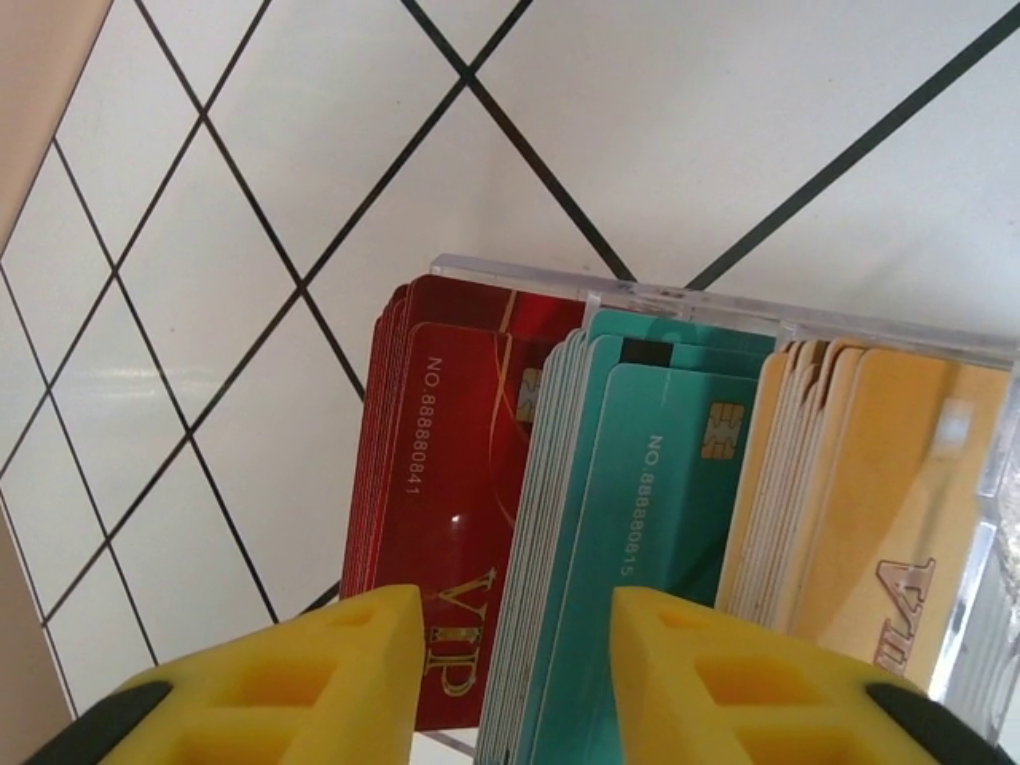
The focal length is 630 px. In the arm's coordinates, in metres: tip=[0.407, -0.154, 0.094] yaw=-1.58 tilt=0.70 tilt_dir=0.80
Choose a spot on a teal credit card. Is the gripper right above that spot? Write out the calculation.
Teal credit card: pixel (660, 493)
Going straight down, the gripper lands at: (568, 584)
Error right in the image ≈ 0.014 m
Error up in the image ≈ 0.016 m
Image right, in the arm's axes = (cos(yaw), sin(yaw)) = (cos(-1.58), sin(-1.58)) = (-0.009, -1.000)
Image up, in the arm's axes = (-sin(yaw), cos(yaw)) = (1.000, -0.009)
Move = error right × image right + error up × image up = 0.014 × (-0.009, -1.000) + 0.016 × (1.000, -0.009) = (0.016, -0.014) m
Target = tip + move = (0.407, -0.154) + (0.016, -0.014) = (0.423, -0.168) m
Distance to move = √(0.016² + (-0.014)²) = 0.021 m
Lined up (within 0.02 m)? 0.021 ≥ 0.02, so no
